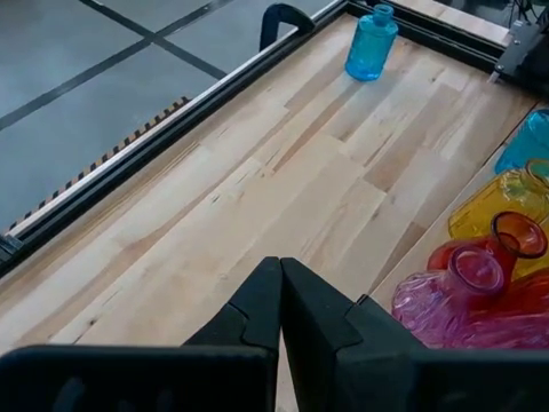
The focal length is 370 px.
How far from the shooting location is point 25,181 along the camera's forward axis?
1.46 metres

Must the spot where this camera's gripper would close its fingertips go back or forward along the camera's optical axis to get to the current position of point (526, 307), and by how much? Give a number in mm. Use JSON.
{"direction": "forward", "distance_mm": 194}

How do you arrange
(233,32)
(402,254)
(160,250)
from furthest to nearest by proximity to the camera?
(233,32) → (402,254) → (160,250)

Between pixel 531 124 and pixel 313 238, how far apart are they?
0.27m

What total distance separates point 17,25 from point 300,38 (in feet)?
7.22

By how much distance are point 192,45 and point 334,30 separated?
1.62 metres

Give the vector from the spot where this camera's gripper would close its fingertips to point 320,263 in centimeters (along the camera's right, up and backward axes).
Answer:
(5.0, -4.7, -32.5)

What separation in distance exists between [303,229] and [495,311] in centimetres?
21.4

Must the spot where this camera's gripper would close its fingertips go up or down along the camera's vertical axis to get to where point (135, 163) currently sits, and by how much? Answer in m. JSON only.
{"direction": "up", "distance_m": 0.076}

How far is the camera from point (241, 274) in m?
0.42

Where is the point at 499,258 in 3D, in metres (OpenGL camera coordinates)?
(0.177, -0.041, -0.302)

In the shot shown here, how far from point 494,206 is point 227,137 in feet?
1.11

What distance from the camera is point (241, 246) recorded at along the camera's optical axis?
1.428ft

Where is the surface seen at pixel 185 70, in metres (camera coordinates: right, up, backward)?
(-0.483, 0.736, -1.985)

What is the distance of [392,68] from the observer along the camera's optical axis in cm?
67.9

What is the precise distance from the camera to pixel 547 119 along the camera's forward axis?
0.42m

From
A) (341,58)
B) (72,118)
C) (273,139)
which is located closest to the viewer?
(273,139)

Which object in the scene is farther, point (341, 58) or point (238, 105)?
point (341, 58)

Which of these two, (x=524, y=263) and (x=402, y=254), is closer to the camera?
(x=524, y=263)

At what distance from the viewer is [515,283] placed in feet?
1.13

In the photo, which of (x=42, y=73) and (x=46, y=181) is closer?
(x=46, y=181)

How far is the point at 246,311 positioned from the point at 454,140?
60.0 centimetres

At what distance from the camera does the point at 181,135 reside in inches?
20.61

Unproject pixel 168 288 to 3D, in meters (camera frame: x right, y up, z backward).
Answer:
(-0.115, -0.090, -0.395)

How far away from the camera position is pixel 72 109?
172.3 centimetres

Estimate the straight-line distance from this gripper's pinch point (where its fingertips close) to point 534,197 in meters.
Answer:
0.33

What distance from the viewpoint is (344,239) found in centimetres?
45.7
